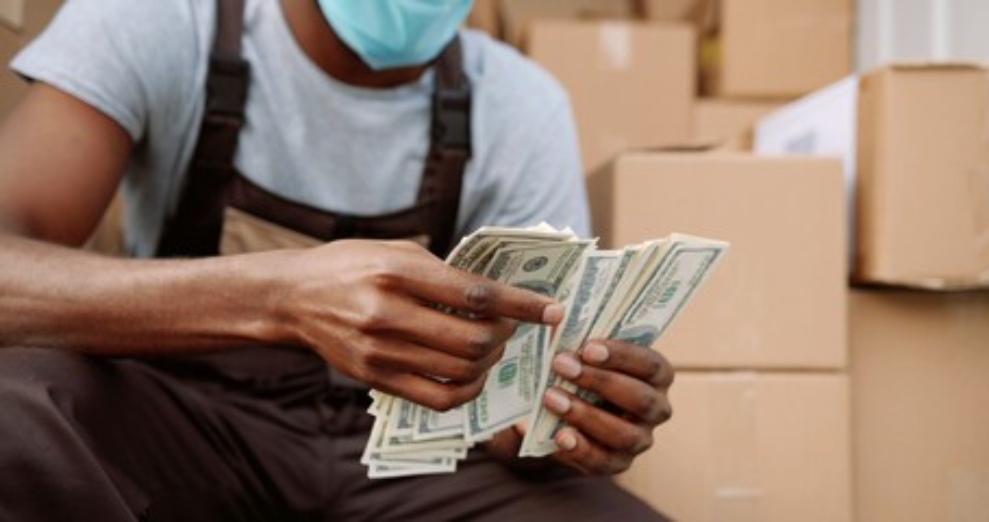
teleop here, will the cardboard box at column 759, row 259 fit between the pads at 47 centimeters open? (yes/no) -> yes
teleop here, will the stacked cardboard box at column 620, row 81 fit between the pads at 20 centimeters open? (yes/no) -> no
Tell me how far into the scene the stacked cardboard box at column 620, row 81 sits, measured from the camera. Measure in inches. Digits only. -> 96.0
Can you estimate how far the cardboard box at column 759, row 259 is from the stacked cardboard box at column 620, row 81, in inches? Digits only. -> 25.8
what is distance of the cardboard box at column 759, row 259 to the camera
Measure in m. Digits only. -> 1.847
